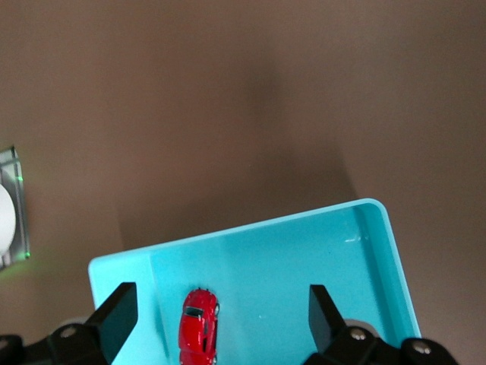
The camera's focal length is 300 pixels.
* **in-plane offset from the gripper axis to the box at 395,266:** Right 143 mm and down 23 mm.
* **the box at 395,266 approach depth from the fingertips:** 87 mm.
